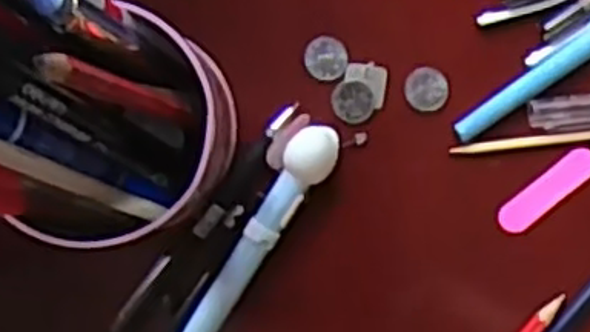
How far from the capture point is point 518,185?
1.390ft

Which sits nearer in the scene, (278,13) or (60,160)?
(60,160)

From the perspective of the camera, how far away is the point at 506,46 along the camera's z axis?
0.422 meters

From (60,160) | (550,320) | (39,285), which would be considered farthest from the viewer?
(39,285)

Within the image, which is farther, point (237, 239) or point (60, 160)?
point (237, 239)

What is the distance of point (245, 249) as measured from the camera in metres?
0.411

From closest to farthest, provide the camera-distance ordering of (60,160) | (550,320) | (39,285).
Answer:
(60,160)
(550,320)
(39,285)

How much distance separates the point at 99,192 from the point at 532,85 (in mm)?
190

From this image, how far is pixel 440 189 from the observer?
425mm

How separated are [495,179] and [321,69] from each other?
8.9 cm

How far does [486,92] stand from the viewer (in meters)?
0.423

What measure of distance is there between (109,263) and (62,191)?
0.486 feet

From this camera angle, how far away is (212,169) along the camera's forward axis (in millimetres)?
417

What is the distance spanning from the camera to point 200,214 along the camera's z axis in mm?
418

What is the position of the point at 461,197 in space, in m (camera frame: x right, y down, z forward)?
(0.073, 0.014, 0.425)

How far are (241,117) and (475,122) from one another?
101 mm

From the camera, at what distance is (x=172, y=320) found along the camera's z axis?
0.423 metres

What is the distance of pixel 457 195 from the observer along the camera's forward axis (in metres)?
0.425

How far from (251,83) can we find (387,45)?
0.062 metres

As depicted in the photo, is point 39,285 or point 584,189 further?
point 39,285

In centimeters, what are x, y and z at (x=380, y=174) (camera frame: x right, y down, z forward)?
(3.7, 0.4, 42.6)

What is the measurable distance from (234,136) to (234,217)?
0.035 m

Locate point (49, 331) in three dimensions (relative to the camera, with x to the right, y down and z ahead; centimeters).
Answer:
(-11.9, 8.0, 47.1)
